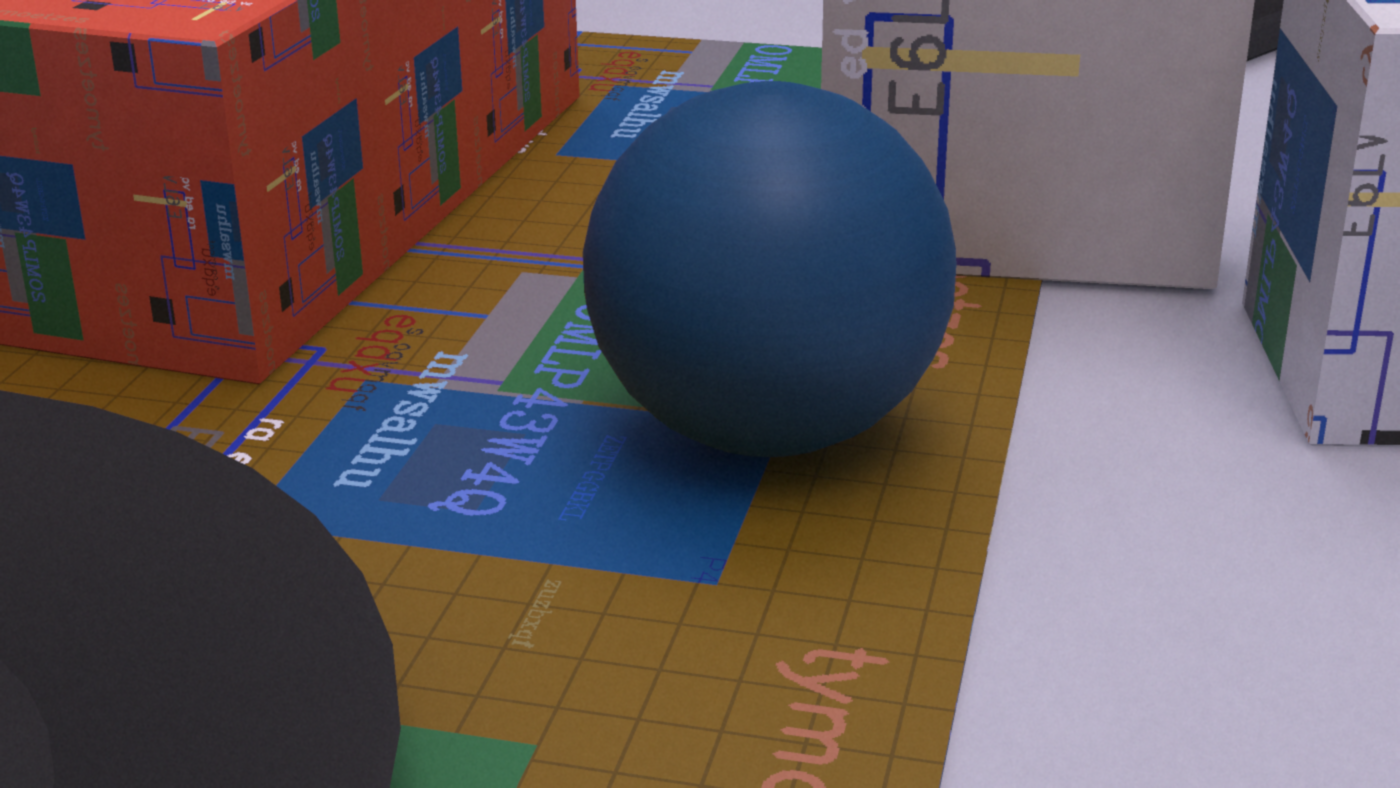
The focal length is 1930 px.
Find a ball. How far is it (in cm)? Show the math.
Location: (769, 268)
Edge pixels: (769, 81), (769, 456)
Apparent size = 456 - 81 = 375 px
True size: about 6.5 cm
Distance = focal length * true size / apparent size = 1930 * 6.5 / 375 = 33.5 cm
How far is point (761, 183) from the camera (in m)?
0.315
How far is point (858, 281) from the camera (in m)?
0.316
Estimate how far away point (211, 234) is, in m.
0.367
